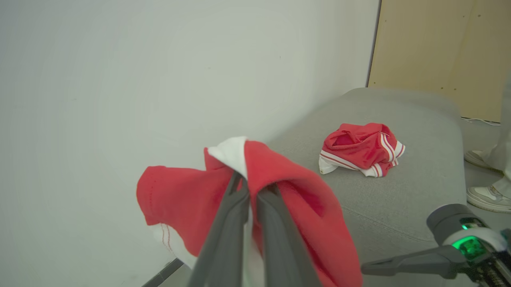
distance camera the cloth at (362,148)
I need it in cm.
42.9 cm.
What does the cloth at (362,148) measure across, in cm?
10.3 cm.
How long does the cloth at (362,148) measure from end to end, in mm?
185 mm.
